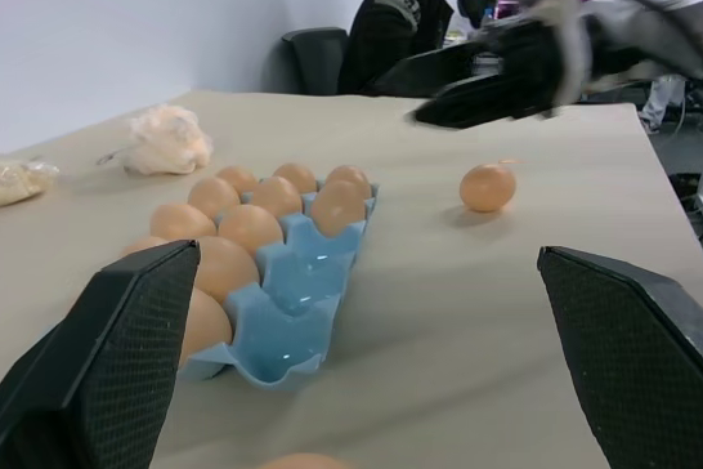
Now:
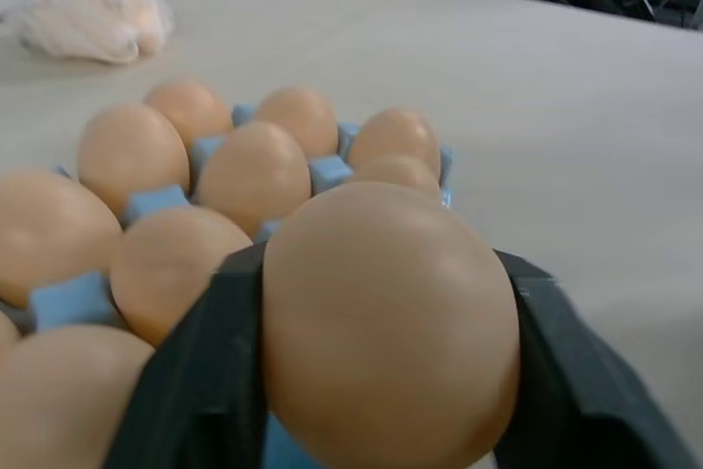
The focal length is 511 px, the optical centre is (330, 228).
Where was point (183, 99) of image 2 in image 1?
[235, 175]
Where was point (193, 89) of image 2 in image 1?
[239, 170]
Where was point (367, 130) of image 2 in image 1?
[328, 178]
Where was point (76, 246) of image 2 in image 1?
[202, 227]
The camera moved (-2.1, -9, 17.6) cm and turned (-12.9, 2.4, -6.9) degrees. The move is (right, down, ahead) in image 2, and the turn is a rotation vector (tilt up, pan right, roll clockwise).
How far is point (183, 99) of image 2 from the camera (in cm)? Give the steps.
Match in image 1: (235, 175)
Lens distortion: small
Corrected for the turn = (235, 175) rotated by (12.9, -2.4, 6.9) degrees = (222, 40)
Shift in y = 40 − 99 = -59 px
Pixels from centre = 40 − 228 = -188 px
Depth = (focal length × move down − pixels from centre × move ahead) ÷ shift = (511 × (-9) − (-188) × 17.6) ÷ (-59) = (-4599 − (-3308.8)) ÷ (-59) = -1290.2 ÷ (-59) = 21.9 cm
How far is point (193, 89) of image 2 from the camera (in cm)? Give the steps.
Match in image 1: (239, 170)
Lens distortion: small
Corrected for the turn = (239, 170) rotated by (12.9, -2.4, 6.9) degrees = (226, 35)
Shift in y = 35 − 89 = -54 px
Pixels from centre = 35 − 228 = -193 px
Depth = (focal length × move down − pixels from centre × move ahead) ÷ shift = (511 × (-9) − (-193) × 17.6) ÷ (-54) = (-4599 − (-3396.8)) ÷ (-54) = -1202.2 ÷ (-54) = 22.3 cm
